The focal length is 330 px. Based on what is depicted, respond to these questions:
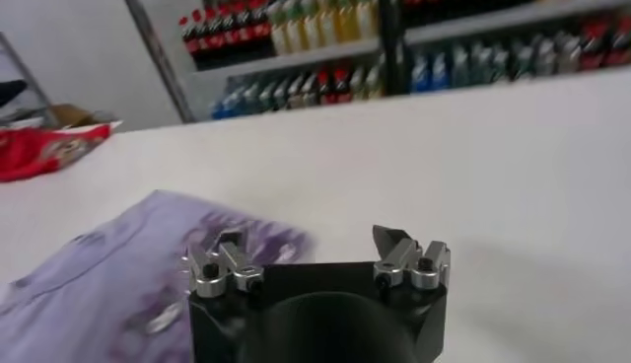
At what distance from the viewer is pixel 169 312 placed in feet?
1.015

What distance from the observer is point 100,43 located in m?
2.205

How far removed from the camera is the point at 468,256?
280 mm

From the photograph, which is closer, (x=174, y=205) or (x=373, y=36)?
(x=174, y=205)

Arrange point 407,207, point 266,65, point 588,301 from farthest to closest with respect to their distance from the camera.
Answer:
point 266,65 → point 407,207 → point 588,301

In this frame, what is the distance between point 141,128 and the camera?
256.1 cm

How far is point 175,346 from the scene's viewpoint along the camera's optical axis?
278 millimetres

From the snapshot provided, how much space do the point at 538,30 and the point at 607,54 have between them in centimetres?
27.3

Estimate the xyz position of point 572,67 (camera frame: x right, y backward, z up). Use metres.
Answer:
(0.888, -1.137, 0.413)

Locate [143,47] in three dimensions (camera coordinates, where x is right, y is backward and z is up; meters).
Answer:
(-1.175, -2.168, 0.918)

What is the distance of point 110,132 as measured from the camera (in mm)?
826

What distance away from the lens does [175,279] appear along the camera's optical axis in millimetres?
342

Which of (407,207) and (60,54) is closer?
(407,207)

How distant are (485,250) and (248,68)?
4.433 ft

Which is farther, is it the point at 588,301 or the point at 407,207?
the point at 407,207

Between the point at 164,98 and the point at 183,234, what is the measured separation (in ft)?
7.524

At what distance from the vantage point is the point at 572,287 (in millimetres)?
237

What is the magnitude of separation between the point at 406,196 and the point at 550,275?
0.150 m

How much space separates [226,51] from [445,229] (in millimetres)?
1411

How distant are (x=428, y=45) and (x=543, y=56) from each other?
0.445 m

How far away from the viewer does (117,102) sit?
2455 mm

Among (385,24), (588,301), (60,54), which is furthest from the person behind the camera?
(60,54)

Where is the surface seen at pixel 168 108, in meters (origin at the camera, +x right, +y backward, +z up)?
(-1.121, -2.415, 0.566)
